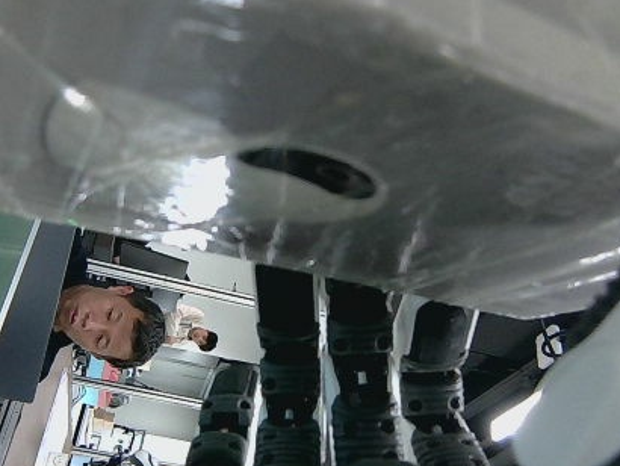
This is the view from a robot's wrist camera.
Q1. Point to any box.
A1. (257, 64)

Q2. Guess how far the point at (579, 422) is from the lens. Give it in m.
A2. 0.08 metres

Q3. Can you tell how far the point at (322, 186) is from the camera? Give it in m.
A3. 0.11 metres

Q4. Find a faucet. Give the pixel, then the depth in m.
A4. I don't see the faucet anywhere in the frame.

